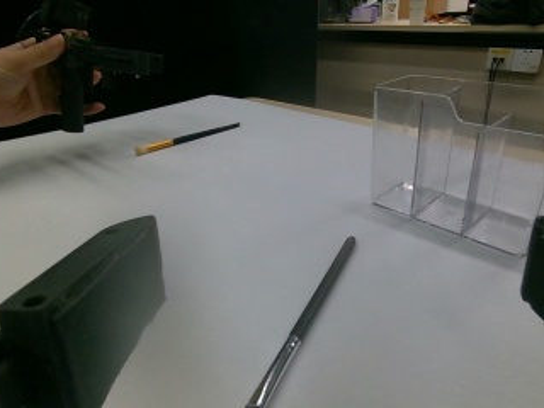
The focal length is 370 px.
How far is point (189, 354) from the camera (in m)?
0.188
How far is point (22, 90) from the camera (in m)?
0.400
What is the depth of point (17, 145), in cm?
51.6
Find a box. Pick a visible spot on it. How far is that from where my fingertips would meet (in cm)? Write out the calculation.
Where the fingertips would meet: pixel (336, 225), depth: about 11.2 cm
Box: pixel (473, 136), depth: about 23.6 cm
Forward = object depth - fingertip depth = 23.6 - 11.2 = 12.4 cm
Right of the fingertips: about 9.8 cm
Down from the fingertips: about -4.9 cm
Total distance = sqrt(forward^2 + right^2 + down^2) = sqrt(12.4^2 + 9.8^2 + (-4.9)^2) = 16.5 cm
